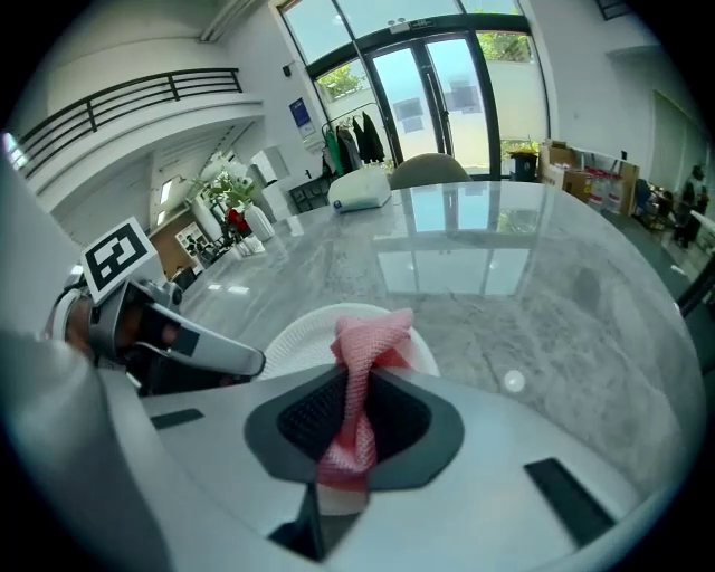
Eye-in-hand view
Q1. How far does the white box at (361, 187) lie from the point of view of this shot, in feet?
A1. 1.1

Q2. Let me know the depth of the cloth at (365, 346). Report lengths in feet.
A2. 0.3

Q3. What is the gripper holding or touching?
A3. The gripper is holding a pink cloth.

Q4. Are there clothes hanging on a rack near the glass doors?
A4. Yes, there are

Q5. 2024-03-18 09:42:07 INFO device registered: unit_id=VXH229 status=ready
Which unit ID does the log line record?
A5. VXH229

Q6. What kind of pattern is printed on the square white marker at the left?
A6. A blocky black-and-white pattern

